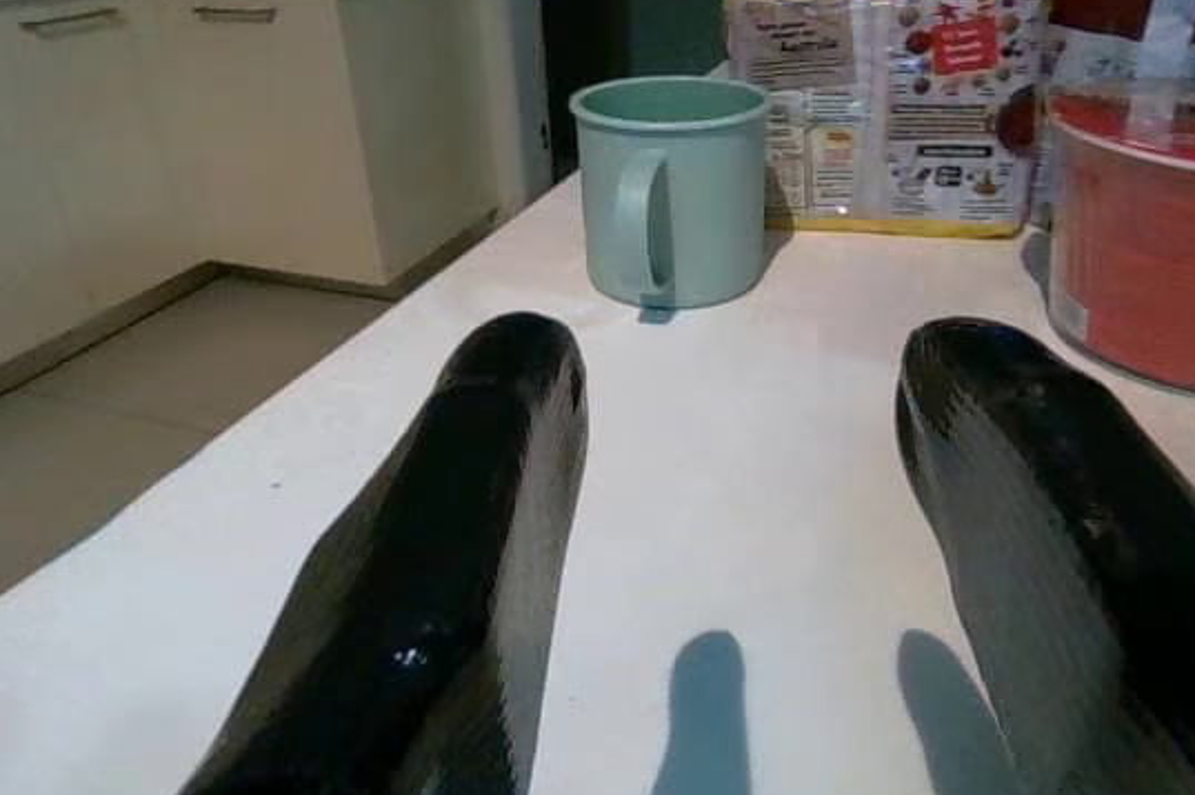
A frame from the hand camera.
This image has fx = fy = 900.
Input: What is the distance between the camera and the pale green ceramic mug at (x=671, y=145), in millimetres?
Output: 336
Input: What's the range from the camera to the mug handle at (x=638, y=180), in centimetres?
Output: 33.6
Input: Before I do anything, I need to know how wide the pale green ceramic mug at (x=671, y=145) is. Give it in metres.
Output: 0.073
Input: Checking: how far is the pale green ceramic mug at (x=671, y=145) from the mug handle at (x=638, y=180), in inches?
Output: 0.7
